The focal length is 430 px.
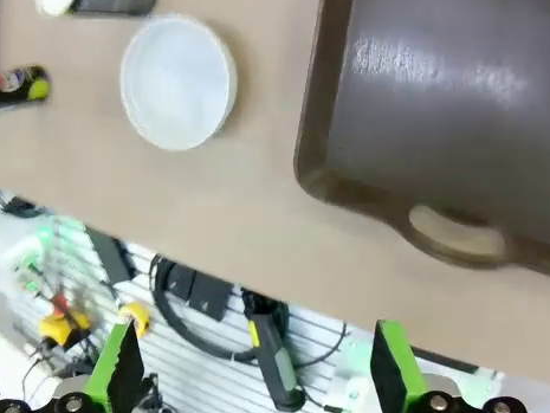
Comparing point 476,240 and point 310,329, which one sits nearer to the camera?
point 476,240

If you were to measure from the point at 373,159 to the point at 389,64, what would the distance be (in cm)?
7.9

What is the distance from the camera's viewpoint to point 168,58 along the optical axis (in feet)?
1.26

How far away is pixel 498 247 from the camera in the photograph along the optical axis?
31.3cm

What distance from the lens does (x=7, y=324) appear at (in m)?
2.51

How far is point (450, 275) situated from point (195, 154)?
265 mm

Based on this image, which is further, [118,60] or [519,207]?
[118,60]

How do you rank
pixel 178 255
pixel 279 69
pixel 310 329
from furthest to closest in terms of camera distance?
1. pixel 310 329
2. pixel 178 255
3. pixel 279 69

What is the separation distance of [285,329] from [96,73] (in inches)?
17.20

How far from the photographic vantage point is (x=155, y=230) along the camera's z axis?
1.537 feet

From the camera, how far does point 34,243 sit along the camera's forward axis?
0.77m

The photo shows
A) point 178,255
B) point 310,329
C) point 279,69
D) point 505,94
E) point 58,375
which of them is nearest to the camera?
point 505,94

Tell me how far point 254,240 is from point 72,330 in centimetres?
57.0

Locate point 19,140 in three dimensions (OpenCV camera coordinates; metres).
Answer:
(-0.357, -0.095, 0.525)

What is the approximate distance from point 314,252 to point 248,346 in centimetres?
33.6

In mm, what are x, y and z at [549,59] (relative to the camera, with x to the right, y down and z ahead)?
(207, -110, 264)

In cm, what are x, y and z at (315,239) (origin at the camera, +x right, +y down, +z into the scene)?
(3.7, 3.0, 39.4)

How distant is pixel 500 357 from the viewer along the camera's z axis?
35.6 cm

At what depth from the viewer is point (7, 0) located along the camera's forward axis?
462 millimetres

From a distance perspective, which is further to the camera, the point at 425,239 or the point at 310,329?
the point at 310,329

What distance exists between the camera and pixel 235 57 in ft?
1.21

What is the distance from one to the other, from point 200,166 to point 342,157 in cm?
14.4

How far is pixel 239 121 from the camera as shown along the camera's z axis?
38.7cm
